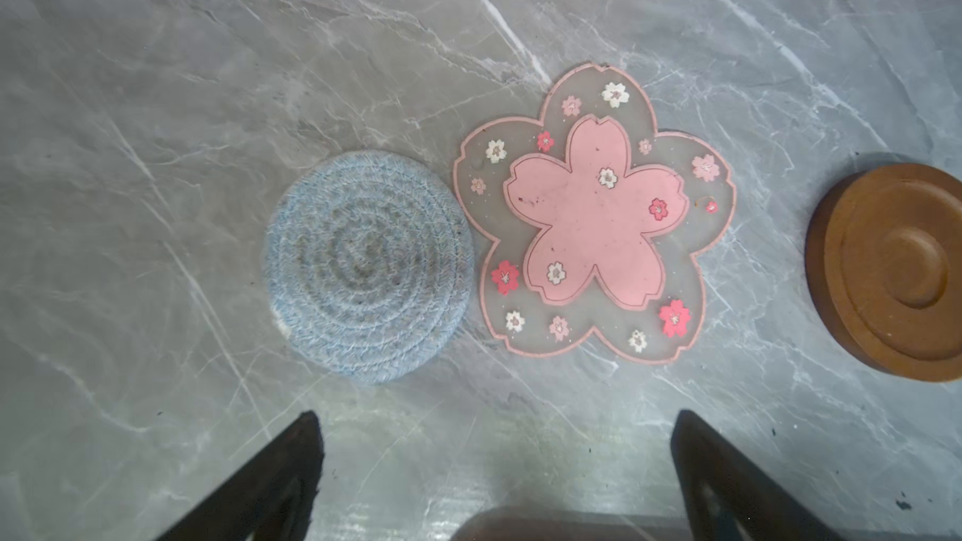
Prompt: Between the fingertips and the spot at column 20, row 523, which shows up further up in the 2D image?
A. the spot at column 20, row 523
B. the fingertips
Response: B

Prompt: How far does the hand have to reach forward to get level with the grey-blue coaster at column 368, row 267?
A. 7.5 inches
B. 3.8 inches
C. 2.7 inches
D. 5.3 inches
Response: B

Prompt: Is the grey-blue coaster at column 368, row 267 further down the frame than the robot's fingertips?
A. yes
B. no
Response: B

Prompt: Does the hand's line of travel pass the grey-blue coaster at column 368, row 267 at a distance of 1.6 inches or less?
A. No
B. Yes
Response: A

